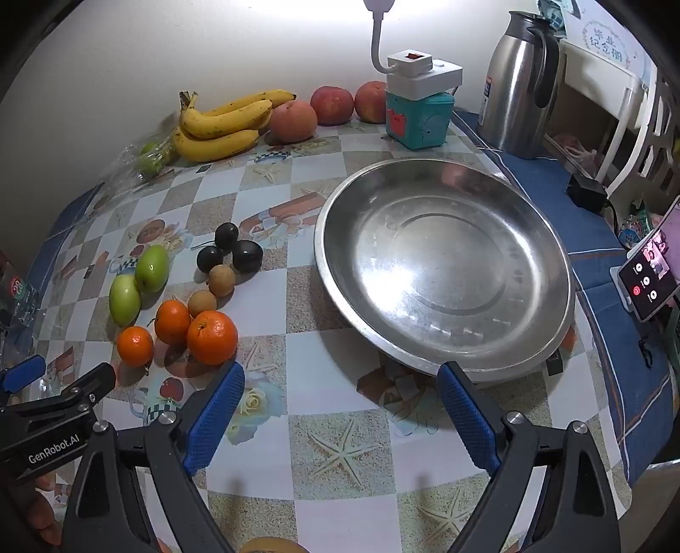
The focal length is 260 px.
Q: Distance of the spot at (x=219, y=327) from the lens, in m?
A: roughly 0.168 metres
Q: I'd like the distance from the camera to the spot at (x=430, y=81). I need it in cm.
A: roughly 22.2 centimetres
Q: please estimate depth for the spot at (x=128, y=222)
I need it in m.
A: roughly 0.295 metres
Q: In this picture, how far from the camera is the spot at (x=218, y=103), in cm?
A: roughly 36.8 centimetres
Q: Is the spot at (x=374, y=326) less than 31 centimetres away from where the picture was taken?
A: yes
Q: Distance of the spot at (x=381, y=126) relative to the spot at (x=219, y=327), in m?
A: roughly 0.389 metres
